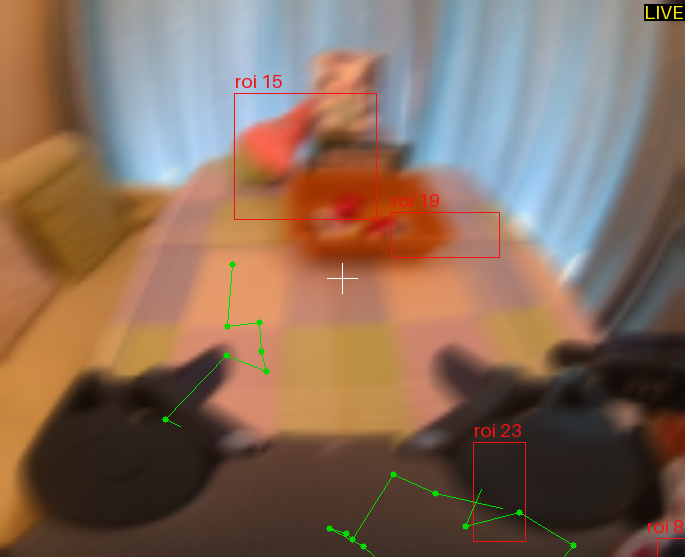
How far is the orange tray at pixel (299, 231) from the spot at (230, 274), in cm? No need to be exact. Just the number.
13
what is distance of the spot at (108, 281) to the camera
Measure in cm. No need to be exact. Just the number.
89
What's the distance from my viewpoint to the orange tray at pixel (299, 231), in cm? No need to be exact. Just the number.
50
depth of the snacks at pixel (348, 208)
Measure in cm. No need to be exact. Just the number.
59
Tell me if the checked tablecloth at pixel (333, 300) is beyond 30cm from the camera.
Yes.
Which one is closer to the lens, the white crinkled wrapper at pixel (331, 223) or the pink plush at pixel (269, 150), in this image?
white crinkled wrapper
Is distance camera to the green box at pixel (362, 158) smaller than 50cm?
No.
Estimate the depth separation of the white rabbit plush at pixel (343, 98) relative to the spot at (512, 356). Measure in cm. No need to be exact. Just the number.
20
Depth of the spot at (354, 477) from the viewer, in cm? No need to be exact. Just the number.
5
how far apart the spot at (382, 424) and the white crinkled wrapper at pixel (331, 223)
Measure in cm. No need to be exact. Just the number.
35
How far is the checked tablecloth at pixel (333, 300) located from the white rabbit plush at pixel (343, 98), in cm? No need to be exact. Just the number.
41
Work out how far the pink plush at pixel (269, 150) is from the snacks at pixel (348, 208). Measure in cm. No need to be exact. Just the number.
24
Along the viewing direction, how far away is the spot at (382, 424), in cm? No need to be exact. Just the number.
32
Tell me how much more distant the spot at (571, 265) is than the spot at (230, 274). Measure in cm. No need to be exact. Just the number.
55
